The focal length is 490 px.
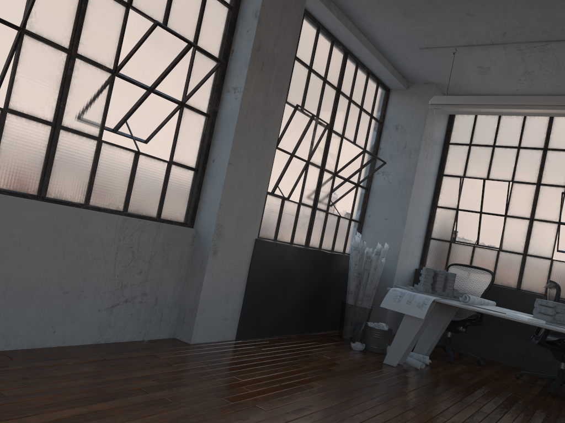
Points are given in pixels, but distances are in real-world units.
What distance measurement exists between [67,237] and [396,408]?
239cm

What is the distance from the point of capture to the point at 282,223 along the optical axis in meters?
5.02

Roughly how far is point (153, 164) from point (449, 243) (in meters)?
4.49

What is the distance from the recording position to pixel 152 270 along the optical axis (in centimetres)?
362

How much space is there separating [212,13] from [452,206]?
169 inches

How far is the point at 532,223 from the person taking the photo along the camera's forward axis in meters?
6.10

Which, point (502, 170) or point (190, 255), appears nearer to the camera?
point (190, 255)

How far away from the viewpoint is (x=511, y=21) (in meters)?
4.37

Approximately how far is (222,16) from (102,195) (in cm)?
175

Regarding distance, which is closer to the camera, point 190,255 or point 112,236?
point 112,236

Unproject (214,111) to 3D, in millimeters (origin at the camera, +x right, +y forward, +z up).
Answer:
(-550, 3947, 918)

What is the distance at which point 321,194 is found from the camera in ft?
18.2

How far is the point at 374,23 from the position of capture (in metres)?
4.94

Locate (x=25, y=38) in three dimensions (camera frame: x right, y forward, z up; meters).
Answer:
(-1.44, 2.73, 1.04)

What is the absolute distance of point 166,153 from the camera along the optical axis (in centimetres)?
1773

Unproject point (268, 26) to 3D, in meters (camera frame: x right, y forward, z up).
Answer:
(-0.11, 3.98, 1.62)

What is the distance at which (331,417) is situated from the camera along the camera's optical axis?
2834mm

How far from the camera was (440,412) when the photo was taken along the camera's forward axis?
3.36m

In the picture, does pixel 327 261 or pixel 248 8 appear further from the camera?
pixel 327 261

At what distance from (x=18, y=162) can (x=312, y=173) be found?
10.3ft

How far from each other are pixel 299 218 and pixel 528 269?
3036 millimetres

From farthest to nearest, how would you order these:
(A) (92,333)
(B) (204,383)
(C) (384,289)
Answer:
(C) (384,289) > (A) (92,333) > (B) (204,383)

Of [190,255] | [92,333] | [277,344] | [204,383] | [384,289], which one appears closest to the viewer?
[204,383]
